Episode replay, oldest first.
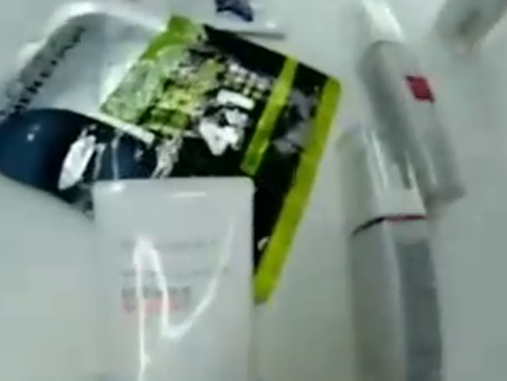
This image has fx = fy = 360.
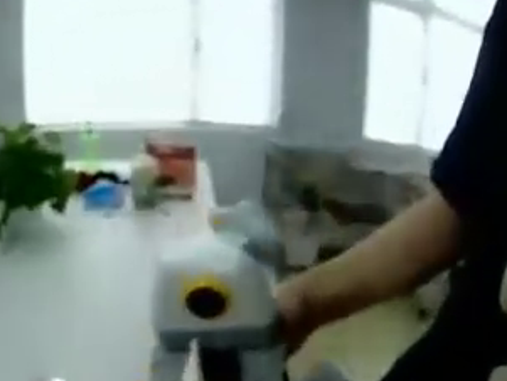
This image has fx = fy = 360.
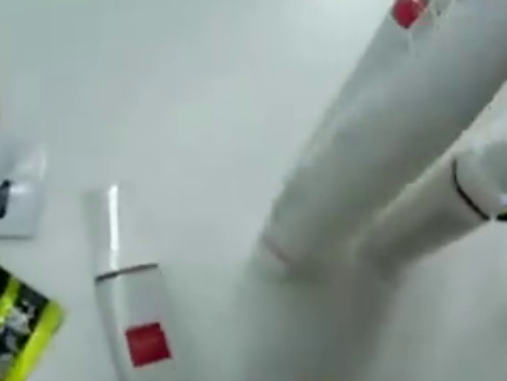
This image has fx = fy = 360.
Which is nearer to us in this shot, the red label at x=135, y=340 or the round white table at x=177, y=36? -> the red label
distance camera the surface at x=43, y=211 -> 159 millimeters
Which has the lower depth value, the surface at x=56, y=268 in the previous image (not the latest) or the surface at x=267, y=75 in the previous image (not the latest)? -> the surface at x=56, y=268 in the previous image (not the latest)
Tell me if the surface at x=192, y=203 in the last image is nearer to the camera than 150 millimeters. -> no
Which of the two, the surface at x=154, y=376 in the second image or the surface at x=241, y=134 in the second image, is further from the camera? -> the surface at x=241, y=134 in the second image
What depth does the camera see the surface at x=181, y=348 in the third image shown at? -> 151 millimeters
